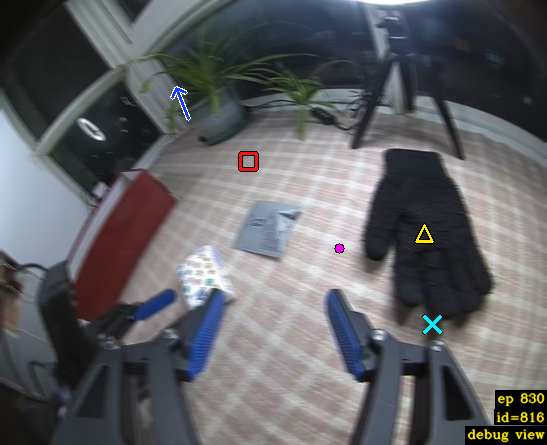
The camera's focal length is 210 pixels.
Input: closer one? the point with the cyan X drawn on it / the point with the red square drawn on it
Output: The point with the cyan X drawn on it is closer to the camera.
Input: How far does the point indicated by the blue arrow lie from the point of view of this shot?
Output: The camera is 539 millimeters from the point indicated by the blue arrow.
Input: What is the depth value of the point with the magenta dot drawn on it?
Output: Looks like 209 millimeters.
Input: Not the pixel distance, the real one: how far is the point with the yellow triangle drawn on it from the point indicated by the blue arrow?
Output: Best guess: 797 millimeters.
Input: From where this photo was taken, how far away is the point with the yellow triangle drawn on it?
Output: About 160 millimeters from the camera.
